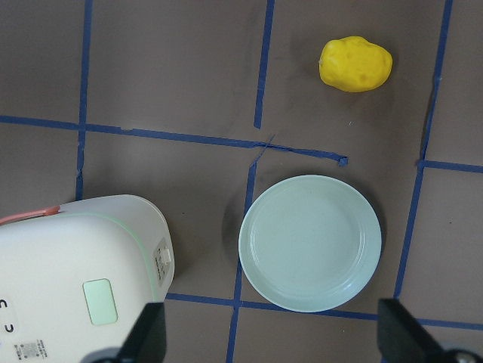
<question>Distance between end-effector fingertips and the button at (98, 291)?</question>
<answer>23.2cm</answer>
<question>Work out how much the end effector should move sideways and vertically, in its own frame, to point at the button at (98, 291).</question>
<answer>left: 15.0cm, down: 6.1cm</answer>
